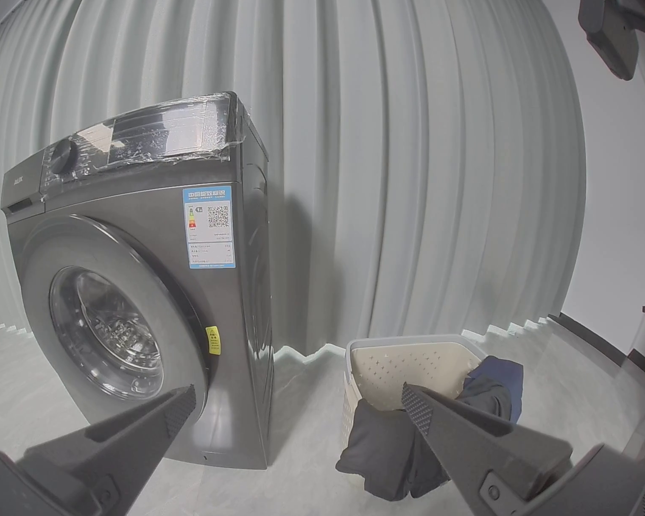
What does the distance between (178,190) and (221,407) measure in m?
0.396

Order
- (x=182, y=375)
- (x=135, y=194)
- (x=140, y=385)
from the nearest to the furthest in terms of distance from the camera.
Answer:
(x=135, y=194) < (x=182, y=375) < (x=140, y=385)

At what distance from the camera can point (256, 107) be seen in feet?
2.177

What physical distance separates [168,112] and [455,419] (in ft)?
1.270

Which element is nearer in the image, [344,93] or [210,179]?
[210,179]

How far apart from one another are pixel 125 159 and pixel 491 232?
141.8 cm

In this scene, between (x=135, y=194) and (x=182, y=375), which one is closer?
(x=135, y=194)

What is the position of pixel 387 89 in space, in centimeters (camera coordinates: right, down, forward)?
(26.9, -66.4, 74.9)

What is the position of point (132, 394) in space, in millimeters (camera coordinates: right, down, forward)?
(-402, 290, 312)

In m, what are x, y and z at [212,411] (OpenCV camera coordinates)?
(-0.215, 0.307, 0.345)

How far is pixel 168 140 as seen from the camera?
22.4cm

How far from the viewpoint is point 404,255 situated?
913 millimetres

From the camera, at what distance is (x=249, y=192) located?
13.19 inches

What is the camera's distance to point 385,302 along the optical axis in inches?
39.06

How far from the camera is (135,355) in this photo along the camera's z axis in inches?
15.48

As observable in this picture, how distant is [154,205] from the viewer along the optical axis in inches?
9.63

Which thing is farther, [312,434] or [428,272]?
[428,272]

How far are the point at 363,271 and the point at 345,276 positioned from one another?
0.083 metres

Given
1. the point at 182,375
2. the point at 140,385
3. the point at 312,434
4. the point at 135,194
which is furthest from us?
the point at 312,434

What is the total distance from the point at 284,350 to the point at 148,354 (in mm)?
666

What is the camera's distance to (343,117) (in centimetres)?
80.5

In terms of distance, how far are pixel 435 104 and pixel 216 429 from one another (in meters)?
1.361

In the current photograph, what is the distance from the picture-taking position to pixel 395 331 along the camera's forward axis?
38.86 inches
